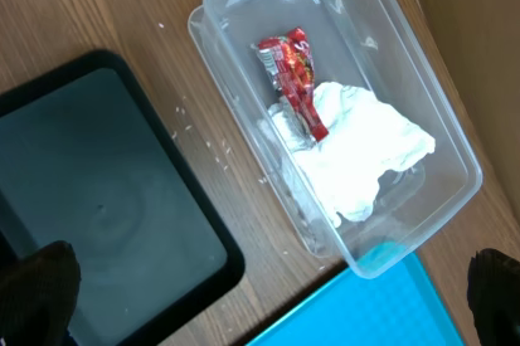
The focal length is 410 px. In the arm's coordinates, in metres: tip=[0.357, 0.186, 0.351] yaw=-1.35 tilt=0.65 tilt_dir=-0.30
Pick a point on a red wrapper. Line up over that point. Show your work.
Red wrapper: at (283, 50)
Where the gripper would land: (152, 182)
Error right in the picture: about 0.137 m
Error up in the picture: about 0.150 m
Picture right, in the arm's axes = (cos(yaw), sin(yaw)) = (cos(-1.35), sin(-1.35)) = (0.219, -0.976)
Picture up, in the arm's axes = (-sin(yaw), cos(yaw)) = (0.976, 0.219)
Move = error right * picture right + error up * picture up = 0.137 * (0.219, -0.976) + 0.150 * (0.976, 0.219) = (0.176, -0.101) m
New position = tip + move = (0.357, 0.186) + (0.176, -0.101) = (0.533, 0.085) m
Length of the move = sqrt(0.176^2 + (-0.101)^2) = 0.203 m
Lined up already (within 0.02 m)? 0.203 >= 0.02, so no
